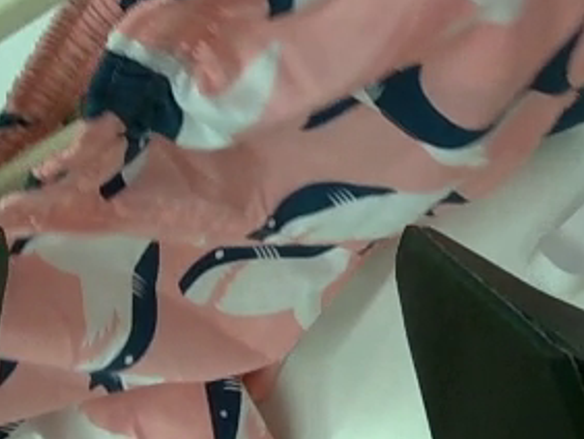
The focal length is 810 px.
depth from camera for pixel (40, 295)
0.291 m.
depth from camera for pixel (32, 7)
0.194 m.
depth from camera for pixel (83, 332)
0.309 m.
depth from camera for pixel (396, 195)
0.333 m.
